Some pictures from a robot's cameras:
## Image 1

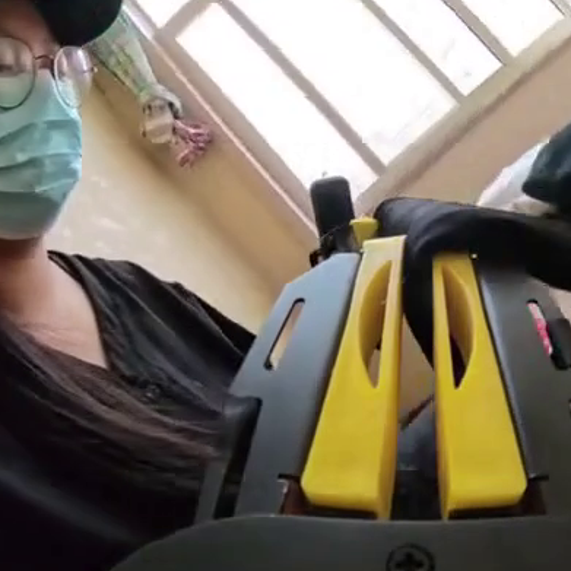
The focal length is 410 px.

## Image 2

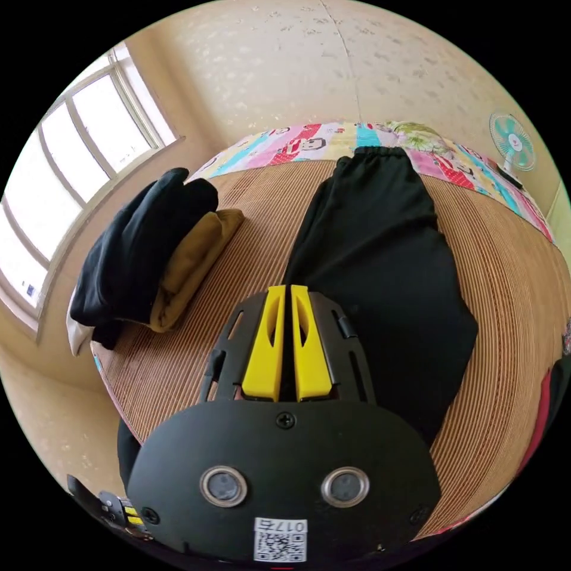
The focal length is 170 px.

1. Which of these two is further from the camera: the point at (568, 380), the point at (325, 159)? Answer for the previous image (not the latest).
point at (325, 159)
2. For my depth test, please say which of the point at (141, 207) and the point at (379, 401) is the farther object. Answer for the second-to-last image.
point at (141, 207)
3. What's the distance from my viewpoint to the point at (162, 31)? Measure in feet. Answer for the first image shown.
5.5
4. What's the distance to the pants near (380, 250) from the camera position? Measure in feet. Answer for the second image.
0.6
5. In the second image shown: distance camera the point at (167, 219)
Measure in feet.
0.6
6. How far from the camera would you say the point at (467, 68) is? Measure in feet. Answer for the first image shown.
4.4
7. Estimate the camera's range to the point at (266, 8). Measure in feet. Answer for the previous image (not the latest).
5.0
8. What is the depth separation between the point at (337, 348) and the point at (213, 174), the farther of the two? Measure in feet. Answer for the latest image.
1.6
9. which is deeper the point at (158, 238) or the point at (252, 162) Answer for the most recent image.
point at (252, 162)
